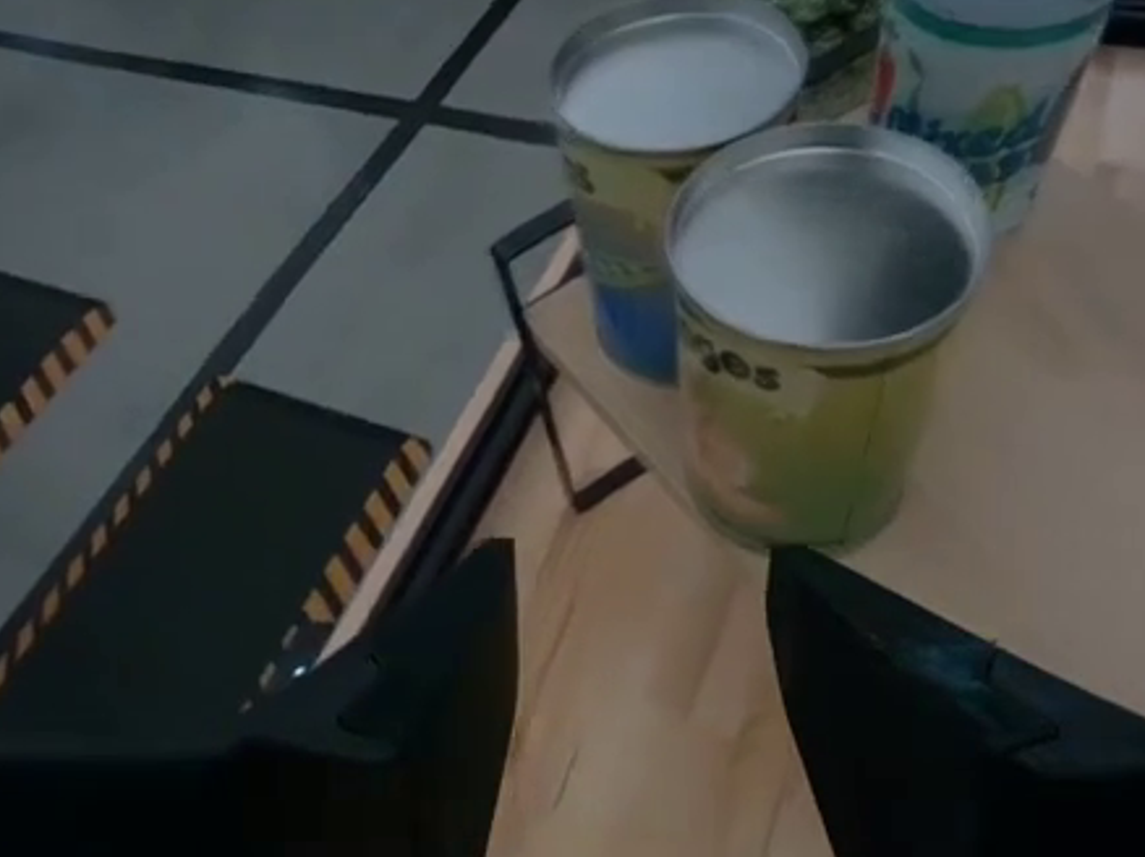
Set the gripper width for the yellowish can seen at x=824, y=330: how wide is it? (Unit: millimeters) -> 58mm.
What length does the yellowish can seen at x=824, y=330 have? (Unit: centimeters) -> 11.3cm.
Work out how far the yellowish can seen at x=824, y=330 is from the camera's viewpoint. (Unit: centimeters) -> 16.6cm.
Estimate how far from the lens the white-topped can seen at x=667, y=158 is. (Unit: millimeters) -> 201mm.
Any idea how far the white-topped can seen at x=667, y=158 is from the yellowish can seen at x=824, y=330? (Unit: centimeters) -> 6.4cm.
